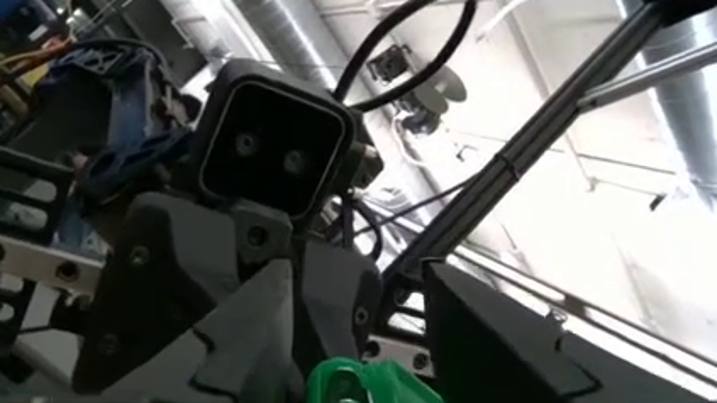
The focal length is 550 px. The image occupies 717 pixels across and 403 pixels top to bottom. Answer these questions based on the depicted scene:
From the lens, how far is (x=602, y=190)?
321.4 cm

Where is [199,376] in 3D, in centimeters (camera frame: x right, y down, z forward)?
(-1.8, 2.0, 6.1)

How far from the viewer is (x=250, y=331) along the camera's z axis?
74mm

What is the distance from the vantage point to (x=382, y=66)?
12.758 feet

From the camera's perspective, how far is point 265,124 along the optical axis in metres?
0.193

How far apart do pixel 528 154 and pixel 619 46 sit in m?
0.166

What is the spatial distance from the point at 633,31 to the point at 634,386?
1.971 ft

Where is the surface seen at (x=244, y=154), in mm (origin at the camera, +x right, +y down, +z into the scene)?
(-41, -17, 192)

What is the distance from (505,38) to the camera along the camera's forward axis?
10.063 feet

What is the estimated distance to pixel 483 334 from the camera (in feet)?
0.265

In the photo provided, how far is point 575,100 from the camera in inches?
20.06

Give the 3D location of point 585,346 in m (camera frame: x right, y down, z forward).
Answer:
(0.028, 0.018, 0.073)

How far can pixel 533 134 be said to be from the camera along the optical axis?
1.650 ft

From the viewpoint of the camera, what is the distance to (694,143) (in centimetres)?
209.1

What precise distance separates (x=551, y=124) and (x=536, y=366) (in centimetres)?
46.7

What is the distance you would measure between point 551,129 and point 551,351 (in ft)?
1.514
